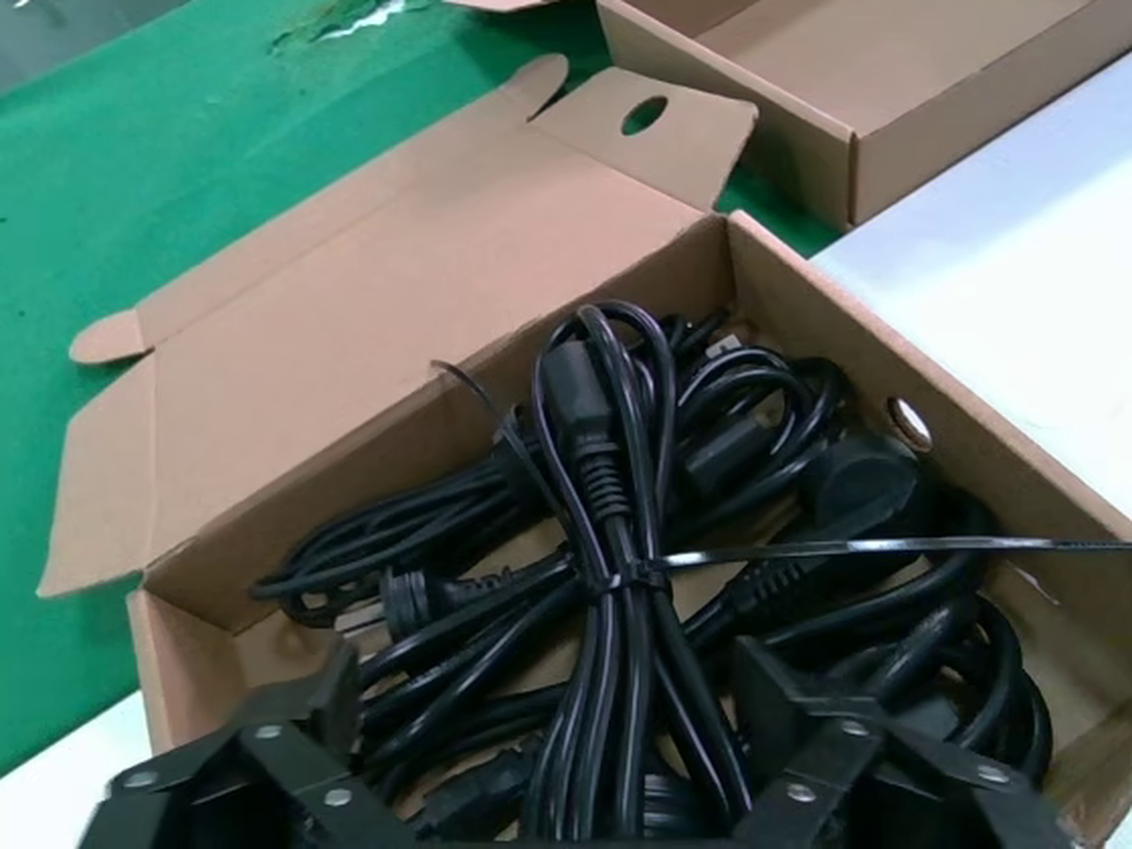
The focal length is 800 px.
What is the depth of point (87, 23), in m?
2.863
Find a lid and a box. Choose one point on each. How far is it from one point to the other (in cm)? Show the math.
Lid: at (290, 342), depth ≈ 34.4 cm
Box: at (286, 399), depth ≈ 31.1 cm
Gap in the image plane ≈ 2.4 cm
Depth gap = 34.4 − 31.1 = 3.3 cm
Distance = √(gap in the image plane² + depth gap²) = √(2.4² + 3.3²) = 4.1 cm
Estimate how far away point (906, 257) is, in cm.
31.2
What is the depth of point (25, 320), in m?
0.468
